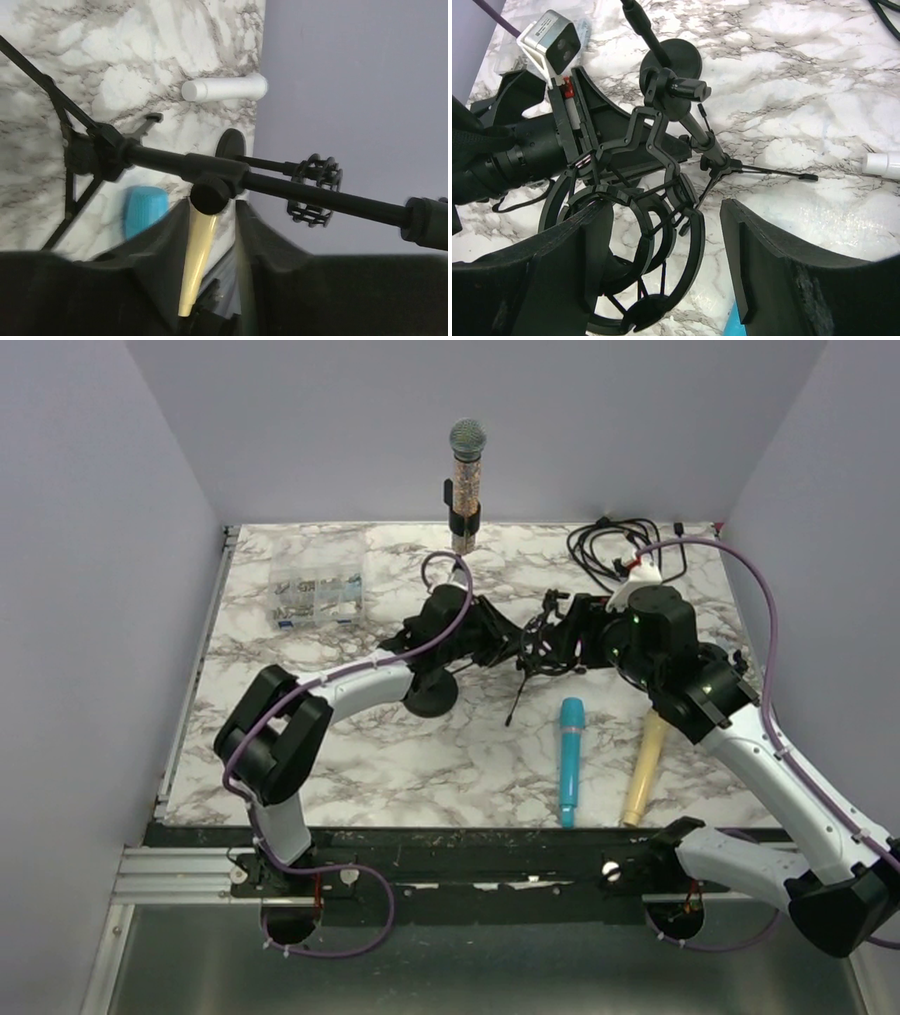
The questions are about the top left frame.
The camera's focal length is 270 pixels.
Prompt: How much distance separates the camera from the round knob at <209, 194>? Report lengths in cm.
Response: 13.5 centimeters

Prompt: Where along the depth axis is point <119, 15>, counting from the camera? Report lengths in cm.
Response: 24.8 centimeters

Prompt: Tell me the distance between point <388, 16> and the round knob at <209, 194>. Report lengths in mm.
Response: 561 millimeters

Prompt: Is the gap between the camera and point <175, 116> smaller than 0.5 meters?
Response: yes

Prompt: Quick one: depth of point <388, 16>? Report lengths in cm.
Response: 49.9 centimeters

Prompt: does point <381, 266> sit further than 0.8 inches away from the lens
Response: yes

